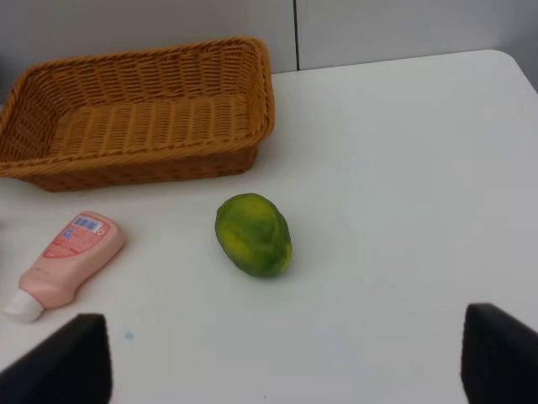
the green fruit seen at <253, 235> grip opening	0.08 m.
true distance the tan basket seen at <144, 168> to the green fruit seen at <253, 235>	0.16 m.
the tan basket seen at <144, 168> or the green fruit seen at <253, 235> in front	The green fruit.
